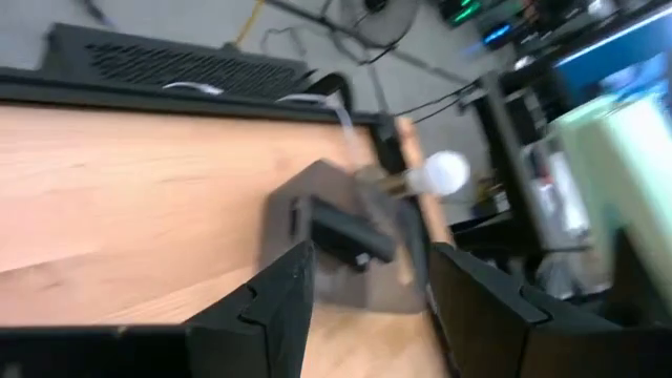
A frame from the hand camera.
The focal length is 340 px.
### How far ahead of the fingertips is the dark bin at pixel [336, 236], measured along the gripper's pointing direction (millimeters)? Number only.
250

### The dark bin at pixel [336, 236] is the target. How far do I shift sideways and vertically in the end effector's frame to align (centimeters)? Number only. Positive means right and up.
[-1.3, -12.4]

